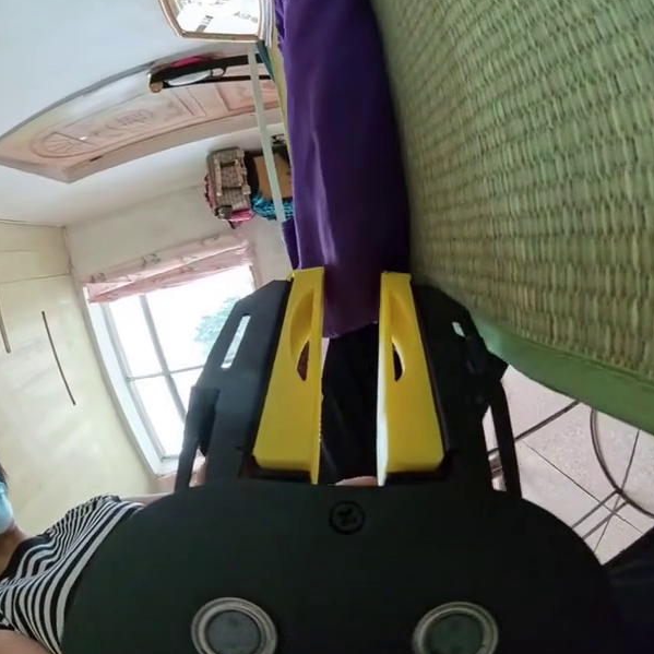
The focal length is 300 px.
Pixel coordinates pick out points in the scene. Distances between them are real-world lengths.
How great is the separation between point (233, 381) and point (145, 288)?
3299mm

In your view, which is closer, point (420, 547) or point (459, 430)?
point (420, 547)

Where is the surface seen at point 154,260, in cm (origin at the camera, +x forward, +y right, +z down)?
(267.0, -168.8, -59.6)

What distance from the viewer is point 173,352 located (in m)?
3.053

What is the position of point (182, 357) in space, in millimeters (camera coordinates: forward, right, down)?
(3077, -1529, 353)

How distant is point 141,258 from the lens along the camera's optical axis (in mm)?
2654

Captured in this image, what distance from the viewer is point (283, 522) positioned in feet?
0.160

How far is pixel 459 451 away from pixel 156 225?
3.207m

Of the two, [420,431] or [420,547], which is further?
[420,431]

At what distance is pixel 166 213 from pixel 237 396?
3.134m

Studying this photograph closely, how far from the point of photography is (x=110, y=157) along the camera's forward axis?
5.749ft

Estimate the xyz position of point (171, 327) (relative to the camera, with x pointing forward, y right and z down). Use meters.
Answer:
(3.006, -1.627, 0.036)

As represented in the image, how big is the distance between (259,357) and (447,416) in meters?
0.052

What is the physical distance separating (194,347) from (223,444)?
3.310 m

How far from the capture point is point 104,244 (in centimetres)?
256.1

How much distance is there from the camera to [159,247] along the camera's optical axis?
8.728 feet

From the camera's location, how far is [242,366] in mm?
82

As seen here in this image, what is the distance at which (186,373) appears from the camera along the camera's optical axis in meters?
3.108

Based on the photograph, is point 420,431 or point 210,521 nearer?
point 210,521

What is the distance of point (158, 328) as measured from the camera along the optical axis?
299.0 cm

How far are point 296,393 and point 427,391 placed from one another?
33 millimetres
